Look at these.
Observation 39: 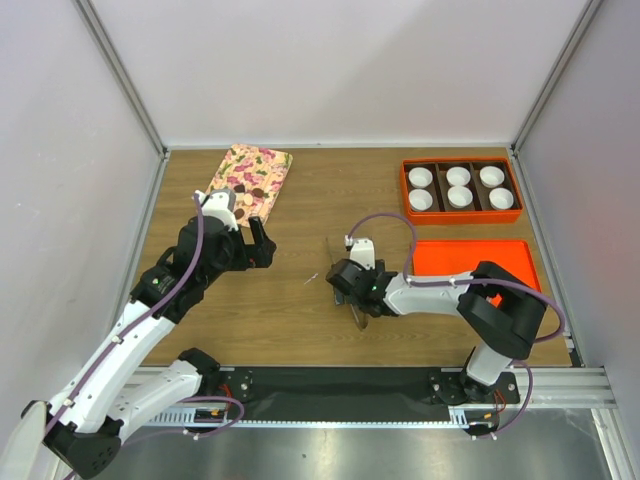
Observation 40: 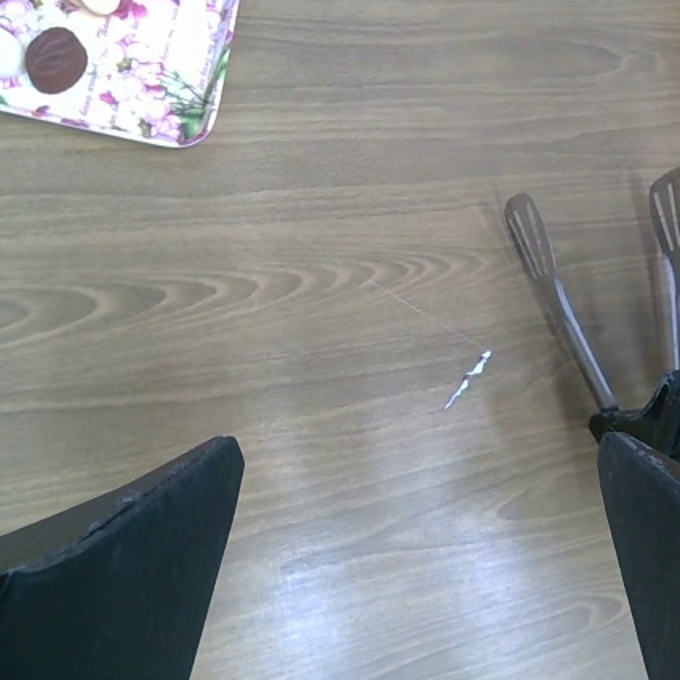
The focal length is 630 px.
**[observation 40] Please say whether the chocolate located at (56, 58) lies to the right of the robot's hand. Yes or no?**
No

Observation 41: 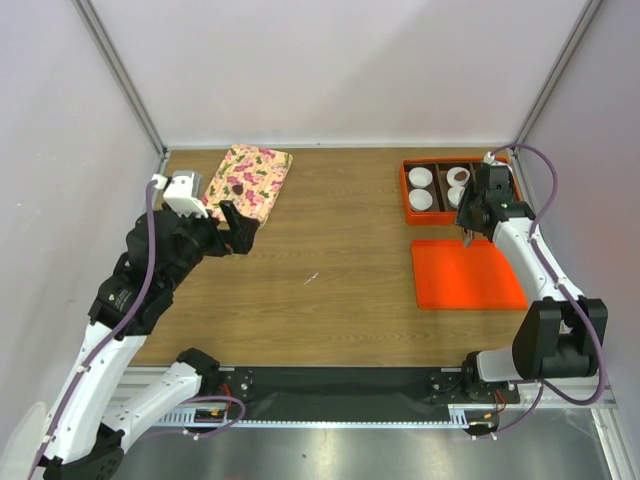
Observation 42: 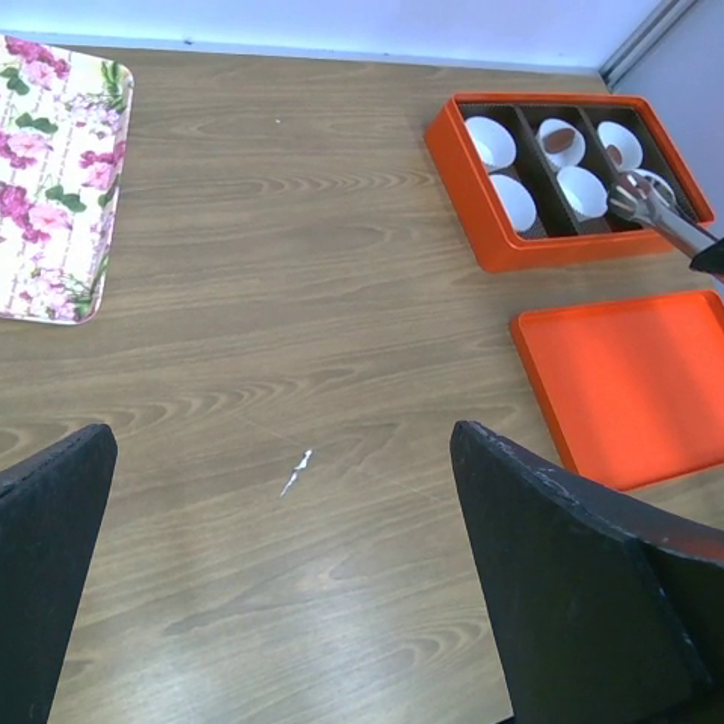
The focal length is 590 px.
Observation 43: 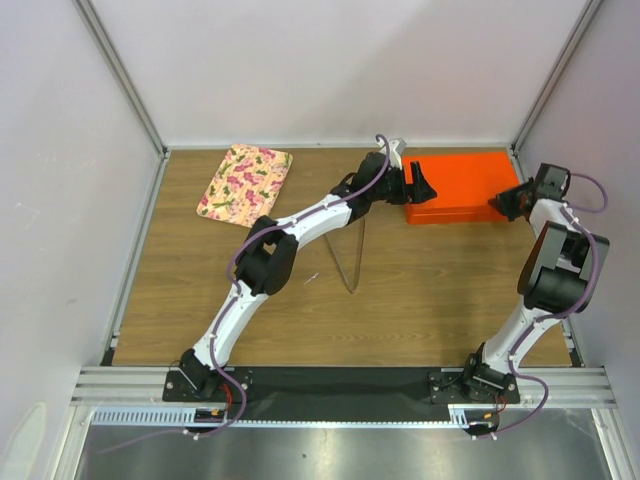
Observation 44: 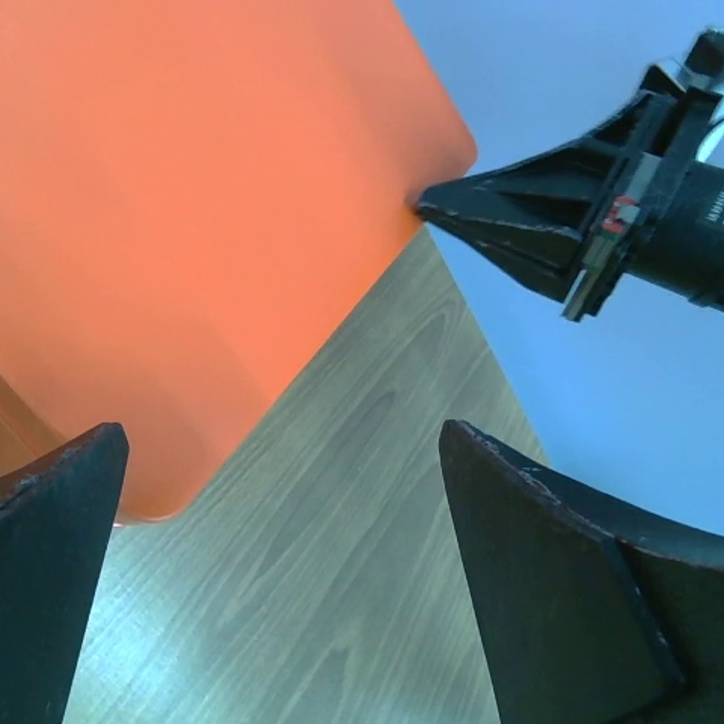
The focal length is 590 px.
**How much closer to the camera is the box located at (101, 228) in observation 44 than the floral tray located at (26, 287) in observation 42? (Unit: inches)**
11.7 inches

